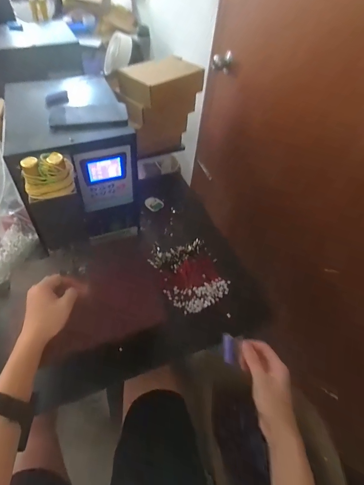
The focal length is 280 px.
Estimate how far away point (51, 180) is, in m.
0.39
